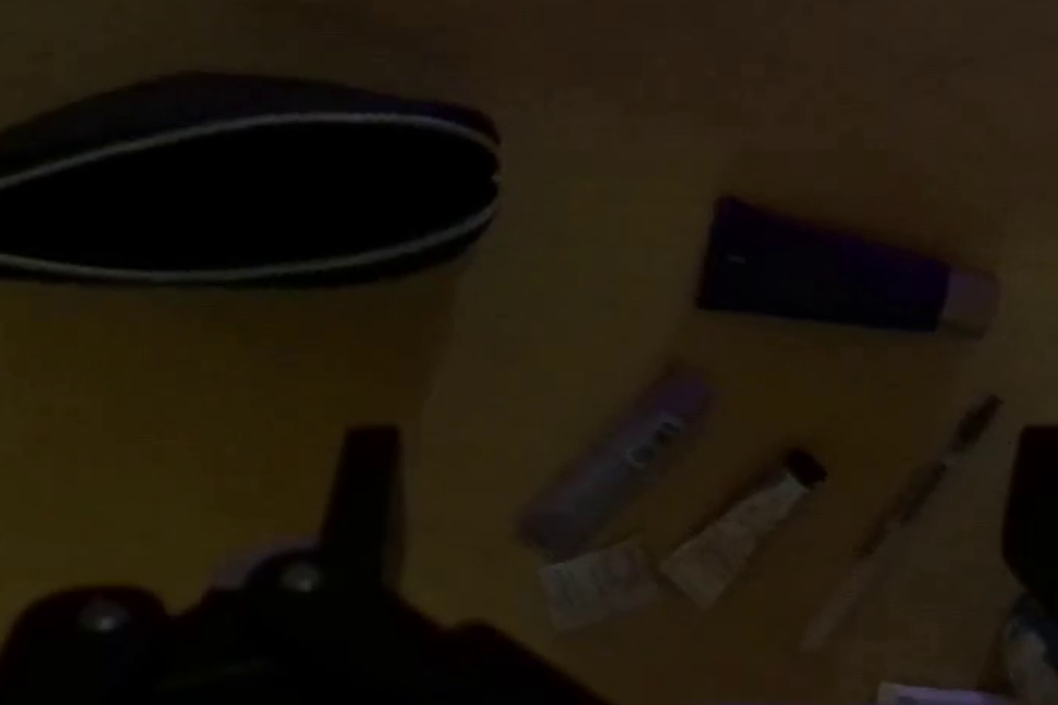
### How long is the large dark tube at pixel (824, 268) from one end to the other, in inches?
4.8 in

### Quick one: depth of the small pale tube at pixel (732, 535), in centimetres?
49.2 cm

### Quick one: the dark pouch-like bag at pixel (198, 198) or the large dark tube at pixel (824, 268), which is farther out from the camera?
the large dark tube

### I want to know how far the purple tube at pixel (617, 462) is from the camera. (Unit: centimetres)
48.2 cm

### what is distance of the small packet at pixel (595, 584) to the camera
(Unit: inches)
19.6 in

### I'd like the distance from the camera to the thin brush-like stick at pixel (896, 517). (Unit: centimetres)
50.2 cm

